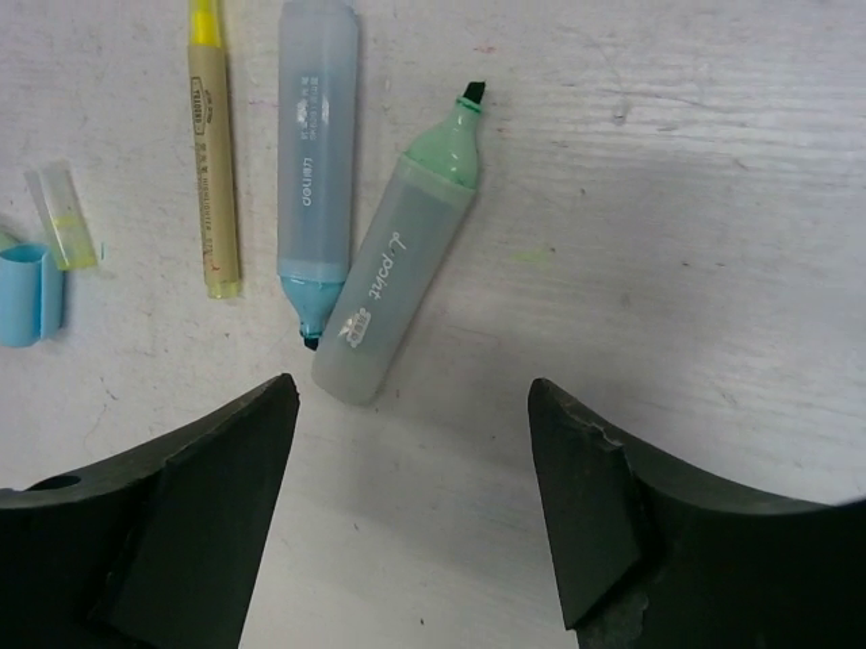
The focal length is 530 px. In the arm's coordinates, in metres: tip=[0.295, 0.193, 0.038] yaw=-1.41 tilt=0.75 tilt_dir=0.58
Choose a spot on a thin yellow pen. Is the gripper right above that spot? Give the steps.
Thin yellow pen: at (209, 87)
Spot straight below the gripper: (439, 369)
Offset right in the picture ≈ -0.074 m
Offset up in the picture ≈ 0.088 m
Picture right, in the arm's axes = (cos(yaw), sin(yaw)) = (cos(-1.41), sin(-1.41)) = (0.160, -0.987)
Picture up, in the arm's axes = (-sin(yaw), cos(yaw)) = (0.987, 0.160)
Move = offset right · picture right + offset up · picture up = -0.074 · (0.160, -0.987) + 0.088 · (0.987, 0.160) = (0.075, 0.087) m
Goal = tip + move = (0.295, 0.193) + (0.075, 0.087) = (0.370, 0.280) m
Length of the move = √(0.075² + 0.087²) = 0.115 m
Lined up (within 0.02 m)? 0.115 ≥ 0.02, so no
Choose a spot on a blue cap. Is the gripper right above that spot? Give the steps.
Blue cap: at (31, 277)
Spot straight below the gripper: (439, 369)
Offset right in the picture ≈ -0.164 m
Offset up in the picture ≈ 0.024 m
Picture right, in the arm's axes = (cos(yaw), sin(yaw)) = (cos(-1.41), sin(-1.41)) = (0.160, -0.987)
Picture up, in the arm's axes = (-sin(yaw), cos(yaw)) = (0.987, 0.160)
Move = offset right · picture right + offset up · picture up = -0.164 · (0.160, -0.987) + 0.024 · (0.987, 0.160) = (-0.003, 0.166) m
Goal = tip + move = (0.295, 0.193) + (-0.003, 0.166) = (0.292, 0.359) m
Length of the move = √((-0.003)² + 0.166²) = 0.166 m
Lined up (within 0.02 m)? 0.166 ≥ 0.02, so no
